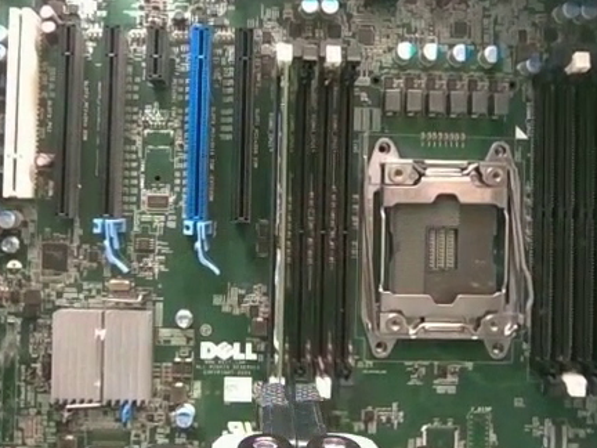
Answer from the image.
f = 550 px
* **the spot at pixel (162, 268) depth:** 25.6 cm.
* **spatial distance the spot at pixel (430, 65) to the ram seen at (279, 219):** 10.4 cm.
* **camera range to the ram seen at (279, 219):** 25.5 cm.
* **camera-to-long blue slot strip seen at (196, 123) distance:** 24.6 cm.
* **measured depth of the spot at pixel (250, 237):** 25.9 cm.
